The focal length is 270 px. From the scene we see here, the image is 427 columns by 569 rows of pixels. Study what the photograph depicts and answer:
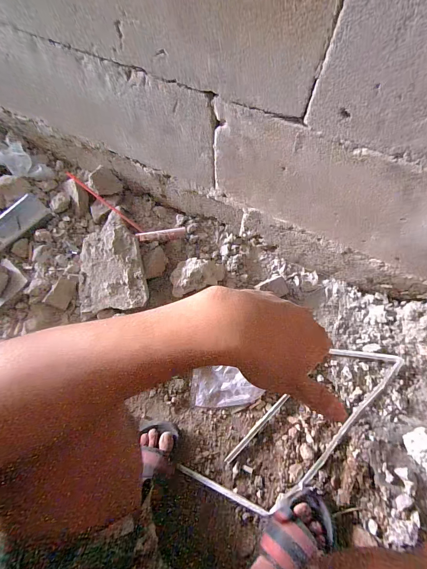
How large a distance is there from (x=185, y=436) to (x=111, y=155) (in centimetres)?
63.1

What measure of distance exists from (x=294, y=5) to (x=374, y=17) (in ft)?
0.23

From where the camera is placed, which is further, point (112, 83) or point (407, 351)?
point (407, 351)

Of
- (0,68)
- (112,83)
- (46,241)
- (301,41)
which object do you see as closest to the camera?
(301,41)

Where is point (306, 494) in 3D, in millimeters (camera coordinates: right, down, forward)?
(171, 388, 508)

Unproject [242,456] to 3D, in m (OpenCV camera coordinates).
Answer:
(0.060, 0.351, 0.560)

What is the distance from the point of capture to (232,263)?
666 mm

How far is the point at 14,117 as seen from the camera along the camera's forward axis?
639mm

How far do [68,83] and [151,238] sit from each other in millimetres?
311

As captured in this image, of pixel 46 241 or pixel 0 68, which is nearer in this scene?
pixel 0 68

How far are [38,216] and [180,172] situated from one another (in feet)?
1.38

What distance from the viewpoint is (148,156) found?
21.49 inches

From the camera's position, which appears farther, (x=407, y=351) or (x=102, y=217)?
(x=102, y=217)

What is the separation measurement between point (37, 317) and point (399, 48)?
72.8cm

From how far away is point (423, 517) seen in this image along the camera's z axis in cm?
49.7

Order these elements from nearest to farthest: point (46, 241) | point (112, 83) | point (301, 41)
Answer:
point (301, 41), point (112, 83), point (46, 241)

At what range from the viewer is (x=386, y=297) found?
61.2 cm

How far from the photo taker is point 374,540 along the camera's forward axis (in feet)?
1.61

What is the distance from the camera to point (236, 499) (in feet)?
1.69

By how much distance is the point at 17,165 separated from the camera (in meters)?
0.69

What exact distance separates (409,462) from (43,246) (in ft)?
2.97

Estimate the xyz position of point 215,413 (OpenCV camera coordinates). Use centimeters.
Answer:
(0.4, 27.4, 58.5)

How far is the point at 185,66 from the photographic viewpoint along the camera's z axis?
347 mm
